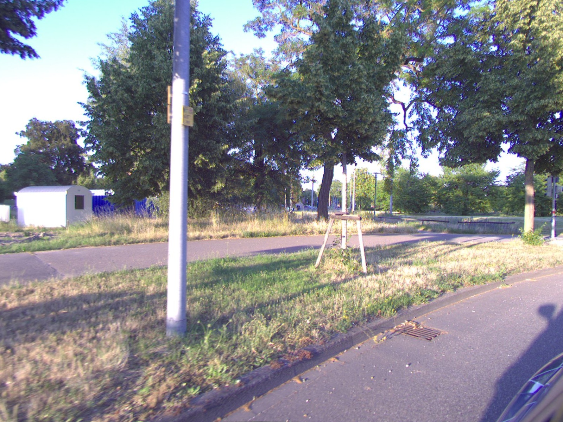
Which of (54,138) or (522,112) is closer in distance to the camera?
(522,112)

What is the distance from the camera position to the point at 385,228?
18591mm

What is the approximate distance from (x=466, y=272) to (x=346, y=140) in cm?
358

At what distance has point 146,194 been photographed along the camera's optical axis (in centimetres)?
1467

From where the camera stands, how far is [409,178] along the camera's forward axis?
194 feet

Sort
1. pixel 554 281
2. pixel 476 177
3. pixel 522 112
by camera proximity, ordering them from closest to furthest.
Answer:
pixel 554 281
pixel 522 112
pixel 476 177

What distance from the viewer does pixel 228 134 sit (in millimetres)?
16006

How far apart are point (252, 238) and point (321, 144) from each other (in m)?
7.08

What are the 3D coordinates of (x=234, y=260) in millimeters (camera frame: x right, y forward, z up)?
(-1154, 8434, -1152)

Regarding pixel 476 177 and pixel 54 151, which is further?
pixel 54 151

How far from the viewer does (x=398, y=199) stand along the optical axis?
61.4 m

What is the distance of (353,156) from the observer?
796 centimetres

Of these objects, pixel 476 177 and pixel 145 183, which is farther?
pixel 476 177

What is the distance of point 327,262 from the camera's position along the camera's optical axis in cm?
776

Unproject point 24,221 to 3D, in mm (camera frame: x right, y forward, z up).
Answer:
(-15330, 19923, -582)

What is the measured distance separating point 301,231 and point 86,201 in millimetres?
13880

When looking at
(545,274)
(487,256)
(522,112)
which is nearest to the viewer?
(545,274)

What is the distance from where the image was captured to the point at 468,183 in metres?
55.1

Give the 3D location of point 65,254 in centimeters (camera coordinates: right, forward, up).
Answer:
(-562, 876, -108)

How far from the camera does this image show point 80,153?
14.5 metres

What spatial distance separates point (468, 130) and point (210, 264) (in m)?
10.6

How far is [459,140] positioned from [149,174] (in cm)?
1229

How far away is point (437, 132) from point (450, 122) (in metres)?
0.56
